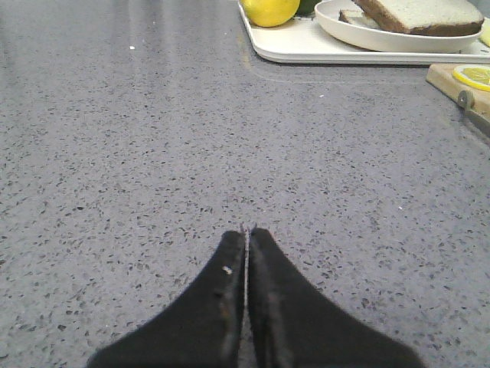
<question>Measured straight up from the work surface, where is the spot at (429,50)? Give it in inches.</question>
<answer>0.7 inches.</answer>
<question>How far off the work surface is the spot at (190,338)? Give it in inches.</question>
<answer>2.8 inches.</answer>
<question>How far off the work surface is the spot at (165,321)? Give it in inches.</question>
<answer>2.7 inches.</answer>
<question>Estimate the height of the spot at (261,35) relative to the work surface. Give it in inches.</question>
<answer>0.0 inches.</answer>
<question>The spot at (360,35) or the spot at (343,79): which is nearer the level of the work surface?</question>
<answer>The spot at (343,79).</answer>
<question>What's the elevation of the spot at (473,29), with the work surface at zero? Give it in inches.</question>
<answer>1.2 inches.</answer>
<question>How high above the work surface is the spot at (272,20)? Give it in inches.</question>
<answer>0.6 inches.</answer>
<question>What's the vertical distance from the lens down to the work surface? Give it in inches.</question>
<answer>5.2 inches.</answer>
